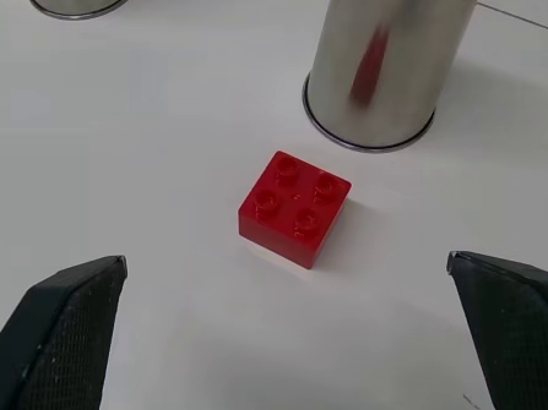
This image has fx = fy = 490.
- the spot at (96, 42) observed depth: 24.7 cm
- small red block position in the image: (296, 209)
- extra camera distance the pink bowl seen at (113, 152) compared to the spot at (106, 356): no pink bowl in view
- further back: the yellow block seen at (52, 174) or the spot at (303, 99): yellow block not found
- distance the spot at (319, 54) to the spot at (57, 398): 18.0 cm
